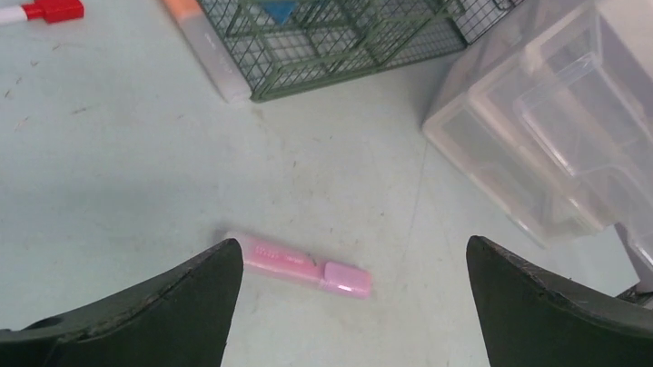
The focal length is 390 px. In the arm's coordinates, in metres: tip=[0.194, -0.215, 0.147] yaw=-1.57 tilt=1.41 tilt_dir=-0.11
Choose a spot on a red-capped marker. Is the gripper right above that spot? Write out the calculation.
Red-capped marker: pixel (59, 7)
Spot straight below the gripper: (230, 313)
Gap right in the picture: about -0.145 m
Gap up in the picture: about 0.176 m
Picture right, in the arm's axes = (cos(yaw), sin(yaw)) = (cos(-1.57), sin(-1.57)) = (0.001, -1.000)
Picture up, in the arm's axes = (-sin(yaw), cos(yaw)) = (1.000, 0.001)
Move = gap right * picture right + gap up * picture up = -0.145 * (0.001, -1.000) + 0.176 * (1.000, 0.001) = (0.176, 0.145) m
Target = tip + move = (0.194, -0.215) + (0.176, 0.145) = (0.370, -0.070) m
Length of the move = sqrt(0.176^2 + 0.145^2) = 0.228 m
Lined up (within 0.02 m)? 0.228 >= 0.02, so no
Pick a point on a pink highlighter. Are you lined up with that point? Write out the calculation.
Pink highlighter: pixel (273, 260)
Spot straight below the gripper: (230, 313)
Gap right in the picture: about 0.020 m
Gap up in the picture: about 0.036 m
Picture right, in the arm's axes = (cos(yaw), sin(yaw)) = (cos(-1.57), sin(-1.57)) = (0.001, -1.000)
Picture up, in the arm's axes = (-sin(yaw), cos(yaw)) = (1.000, 0.001)
Move = gap right * picture right + gap up * picture up = 0.020 * (0.001, -1.000) + 0.036 * (1.000, 0.001) = (0.036, -0.020) m
Target = tip + move = (0.194, -0.215) + (0.036, -0.020) = (0.230, -0.235) m
Length of the move = sqrt(0.036^2 + (-0.020)^2) = 0.041 m
Lined up (within 0.02 m)? 0.041 >= 0.02, so no
